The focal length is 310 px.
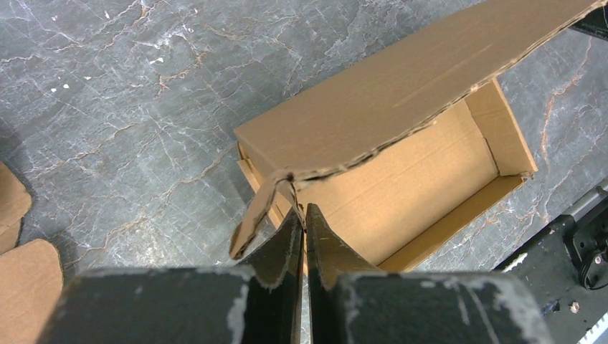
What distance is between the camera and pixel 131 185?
208mm

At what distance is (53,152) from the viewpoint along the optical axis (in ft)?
0.641

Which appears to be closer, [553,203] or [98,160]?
[98,160]

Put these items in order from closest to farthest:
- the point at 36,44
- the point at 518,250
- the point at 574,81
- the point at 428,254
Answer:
the point at 36,44 < the point at 428,254 < the point at 518,250 < the point at 574,81

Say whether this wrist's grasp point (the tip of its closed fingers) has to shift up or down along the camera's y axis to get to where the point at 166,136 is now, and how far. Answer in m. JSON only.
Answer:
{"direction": "up", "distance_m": 0.044}

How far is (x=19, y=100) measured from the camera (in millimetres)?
192

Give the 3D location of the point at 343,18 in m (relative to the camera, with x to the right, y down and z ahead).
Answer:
(0.029, -0.132, 0.264)

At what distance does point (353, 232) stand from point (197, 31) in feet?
0.637

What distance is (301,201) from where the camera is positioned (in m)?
0.235

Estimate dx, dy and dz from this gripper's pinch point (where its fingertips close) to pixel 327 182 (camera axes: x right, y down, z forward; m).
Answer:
(0.016, -0.011, 0.093)

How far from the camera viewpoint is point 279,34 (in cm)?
24.6

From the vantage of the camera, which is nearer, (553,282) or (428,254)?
(428,254)

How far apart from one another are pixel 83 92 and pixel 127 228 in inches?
3.72

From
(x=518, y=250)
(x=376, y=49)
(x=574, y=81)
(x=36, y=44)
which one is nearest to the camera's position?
(x=36, y=44)

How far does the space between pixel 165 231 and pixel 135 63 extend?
118mm

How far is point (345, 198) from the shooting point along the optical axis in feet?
0.812

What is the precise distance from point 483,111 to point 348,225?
0.530 ft

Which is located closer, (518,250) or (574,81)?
(518,250)

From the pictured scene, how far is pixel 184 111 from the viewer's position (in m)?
0.221

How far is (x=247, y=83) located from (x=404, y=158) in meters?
0.142

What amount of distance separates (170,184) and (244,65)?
4.09 inches

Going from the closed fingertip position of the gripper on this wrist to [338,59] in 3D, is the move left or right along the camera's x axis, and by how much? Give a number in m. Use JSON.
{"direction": "right", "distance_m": 0.026}

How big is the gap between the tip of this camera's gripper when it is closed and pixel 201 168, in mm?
107

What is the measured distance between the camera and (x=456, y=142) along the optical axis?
11.02 inches

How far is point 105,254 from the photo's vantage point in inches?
7.89

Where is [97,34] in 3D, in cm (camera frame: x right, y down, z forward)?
(-14.2, -9.4, 20.7)

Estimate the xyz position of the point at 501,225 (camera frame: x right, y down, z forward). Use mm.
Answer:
(189, 51, 301)
